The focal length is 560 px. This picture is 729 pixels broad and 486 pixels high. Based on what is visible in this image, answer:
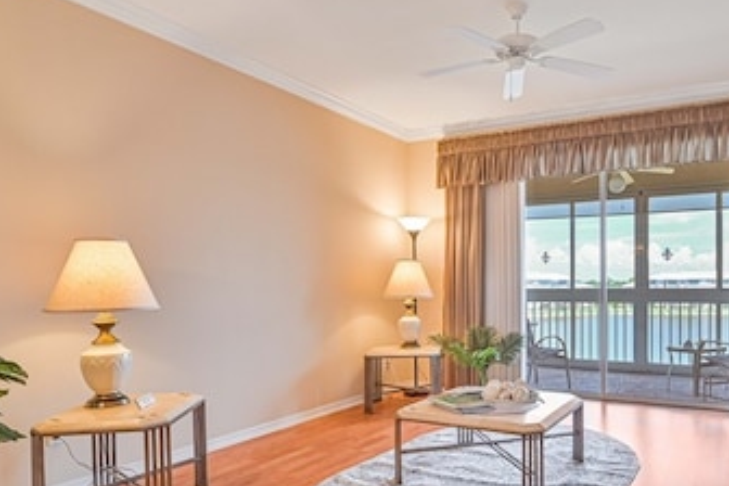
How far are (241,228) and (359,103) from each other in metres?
1.64

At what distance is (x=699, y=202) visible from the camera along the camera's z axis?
15.5 feet

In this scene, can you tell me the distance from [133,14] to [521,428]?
3.15 metres

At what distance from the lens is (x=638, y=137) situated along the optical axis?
15.0 ft

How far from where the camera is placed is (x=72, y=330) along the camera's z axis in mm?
3266

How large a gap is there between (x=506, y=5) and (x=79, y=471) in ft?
11.3

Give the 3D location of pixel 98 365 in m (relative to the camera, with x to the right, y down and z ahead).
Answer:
(-1.23, 0.60, 2.91)

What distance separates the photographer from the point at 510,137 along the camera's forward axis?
17.3 ft

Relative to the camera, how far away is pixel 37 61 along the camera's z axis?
327 cm

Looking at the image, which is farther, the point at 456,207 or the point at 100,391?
the point at 456,207

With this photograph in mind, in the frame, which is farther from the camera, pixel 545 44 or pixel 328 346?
pixel 328 346

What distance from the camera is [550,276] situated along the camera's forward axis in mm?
5523

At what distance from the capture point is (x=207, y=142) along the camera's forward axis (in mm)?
4020

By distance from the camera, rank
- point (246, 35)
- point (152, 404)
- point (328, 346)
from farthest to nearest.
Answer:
point (328, 346) > point (246, 35) > point (152, 404)

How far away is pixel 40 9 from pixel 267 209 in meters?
1.70

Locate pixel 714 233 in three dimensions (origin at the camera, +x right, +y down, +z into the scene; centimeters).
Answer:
(316, -9, 464)

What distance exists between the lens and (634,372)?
5.32 m

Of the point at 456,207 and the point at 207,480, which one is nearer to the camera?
the point at 207,480

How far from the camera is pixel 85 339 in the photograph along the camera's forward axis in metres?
3.31

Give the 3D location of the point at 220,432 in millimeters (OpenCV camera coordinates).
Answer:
(-931, 1294, 3920)

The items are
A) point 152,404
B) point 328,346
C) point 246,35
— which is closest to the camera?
point 152,404

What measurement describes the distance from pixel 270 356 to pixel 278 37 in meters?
2.20

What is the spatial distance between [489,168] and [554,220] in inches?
35.3
